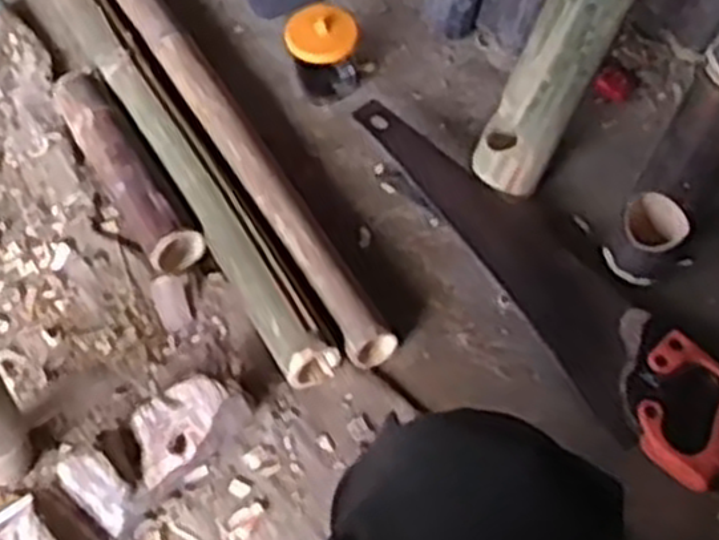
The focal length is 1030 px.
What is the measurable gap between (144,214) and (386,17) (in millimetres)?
406

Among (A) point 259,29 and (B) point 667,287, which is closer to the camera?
(B) point 667,287

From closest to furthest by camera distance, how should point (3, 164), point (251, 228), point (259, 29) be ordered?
point (251, 228) < point (3, 164) < point (259, 29)

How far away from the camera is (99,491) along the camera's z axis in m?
0.858

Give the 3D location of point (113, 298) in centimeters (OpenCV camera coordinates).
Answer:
(-24.0, 2.8, 101.1)

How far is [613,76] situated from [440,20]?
0.669 ft

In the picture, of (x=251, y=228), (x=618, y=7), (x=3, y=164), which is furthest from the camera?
(x=3, y=164)

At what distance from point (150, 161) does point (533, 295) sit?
41.1 cm

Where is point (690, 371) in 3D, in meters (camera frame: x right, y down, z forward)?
(0.293, 0.090, 0.914)

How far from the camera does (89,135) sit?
108.4 cm

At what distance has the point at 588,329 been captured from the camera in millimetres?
939

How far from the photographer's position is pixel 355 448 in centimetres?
92.2

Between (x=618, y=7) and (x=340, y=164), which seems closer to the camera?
(x=618, y=7)

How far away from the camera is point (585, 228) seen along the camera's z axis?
1.045m

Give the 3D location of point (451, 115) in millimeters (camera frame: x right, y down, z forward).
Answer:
(102, -172, 1140)

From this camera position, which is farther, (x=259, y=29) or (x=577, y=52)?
(x=259, y=29)

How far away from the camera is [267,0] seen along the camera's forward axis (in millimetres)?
1200

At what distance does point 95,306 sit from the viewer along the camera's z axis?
1.007 metres

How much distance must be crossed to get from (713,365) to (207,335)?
1.529 feet

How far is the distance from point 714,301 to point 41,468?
0.640m

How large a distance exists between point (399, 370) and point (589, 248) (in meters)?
0.229

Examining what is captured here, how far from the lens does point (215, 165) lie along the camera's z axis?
105.5 cm

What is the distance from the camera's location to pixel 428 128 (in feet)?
3.703
